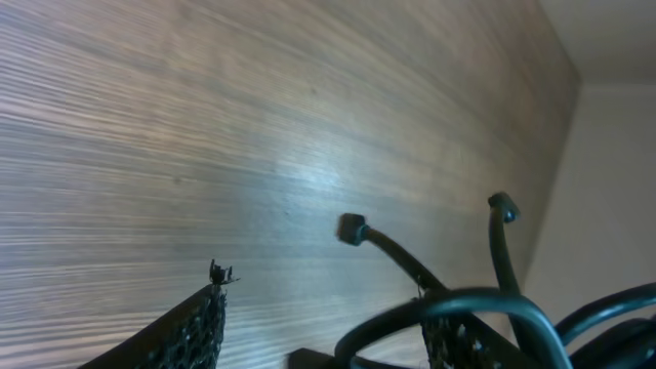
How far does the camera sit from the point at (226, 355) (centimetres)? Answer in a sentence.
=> Looking through the camera, the point at (226, 355) is about 30.3 cm away.
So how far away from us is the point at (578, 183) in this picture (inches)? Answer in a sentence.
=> Measured from the camera, the point at (578, 183) is 32.1 in away.
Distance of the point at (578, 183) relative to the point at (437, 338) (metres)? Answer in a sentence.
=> From the point at (437, 338) to the point at (578, 183) it is 0.940 m.
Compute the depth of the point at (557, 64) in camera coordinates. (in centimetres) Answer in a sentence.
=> The depth of the point at (557, 64) is 69.0 cm.
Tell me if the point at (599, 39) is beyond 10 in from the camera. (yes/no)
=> Yes.
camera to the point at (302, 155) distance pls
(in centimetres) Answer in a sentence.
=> The estimated depth of the point at (302, 155) from the camera is 31.4 cm.
